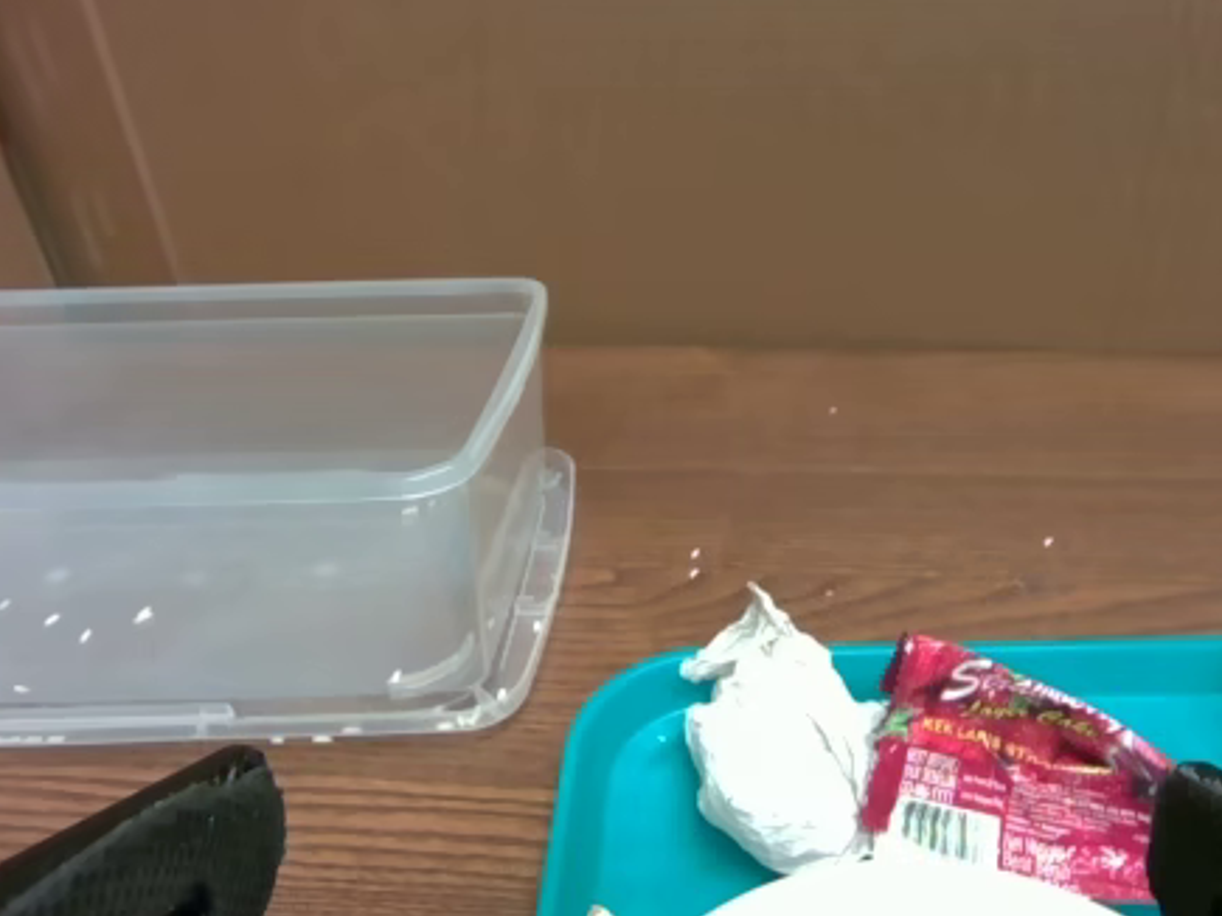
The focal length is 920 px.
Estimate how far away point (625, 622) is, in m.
0.374
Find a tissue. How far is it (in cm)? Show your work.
Pixel: (782, 729)
Opposite edges: (686, 661), (859, 819)
Apparent size = sqrt((859 - 686)**2 + (819 - 661)**2) = 234 px
Real size ~ 7.4 cm
Distance = focal length * real size / apparent size = 920 * 7.4 / 234 = 29.1 cm
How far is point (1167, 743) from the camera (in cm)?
31.0
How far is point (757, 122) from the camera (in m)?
0.545
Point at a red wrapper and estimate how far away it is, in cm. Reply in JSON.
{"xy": [1012, 782], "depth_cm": 26.4}
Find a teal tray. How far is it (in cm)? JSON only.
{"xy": [1200, 692], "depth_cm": 32.7}
